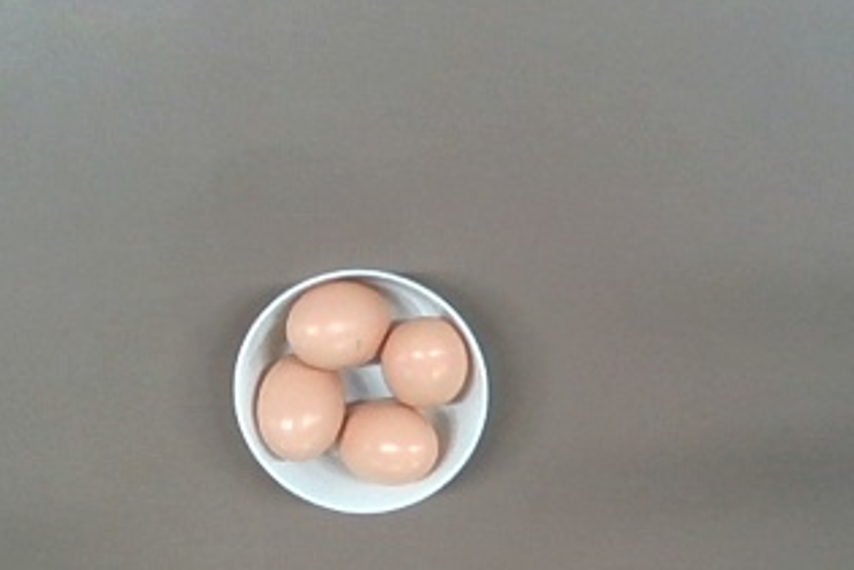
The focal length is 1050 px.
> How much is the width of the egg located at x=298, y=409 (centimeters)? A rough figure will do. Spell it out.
four centimetres
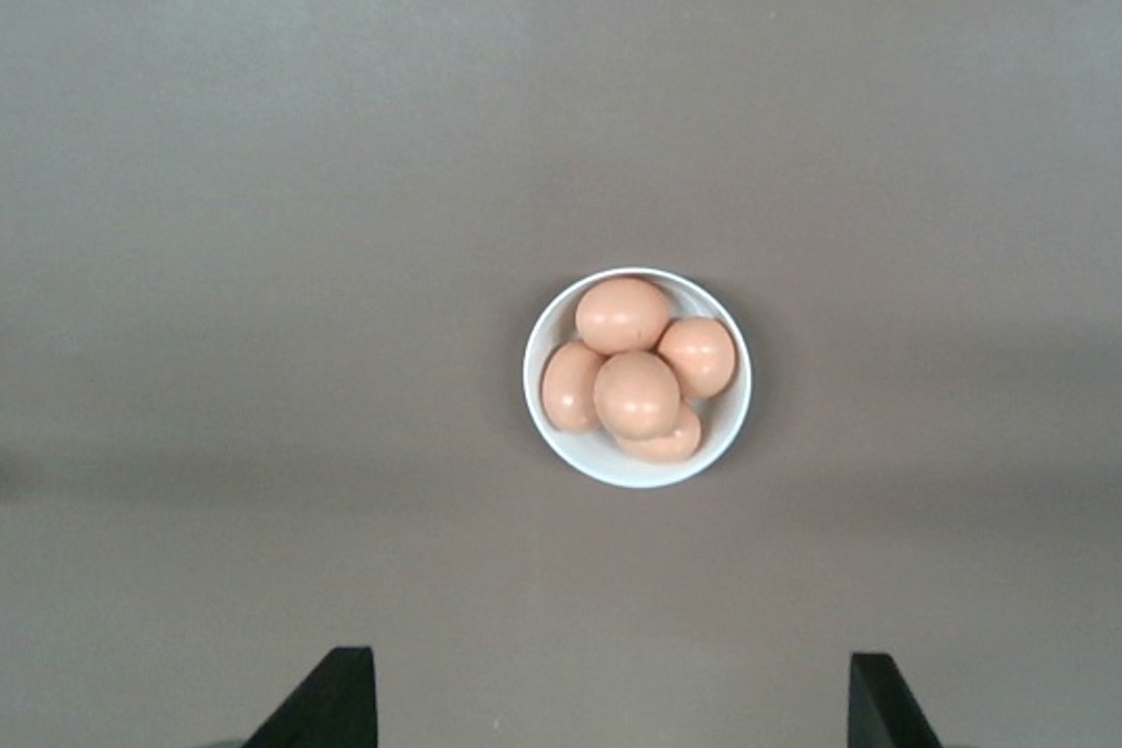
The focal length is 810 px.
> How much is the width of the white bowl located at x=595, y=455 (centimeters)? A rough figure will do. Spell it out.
twelve centimetres
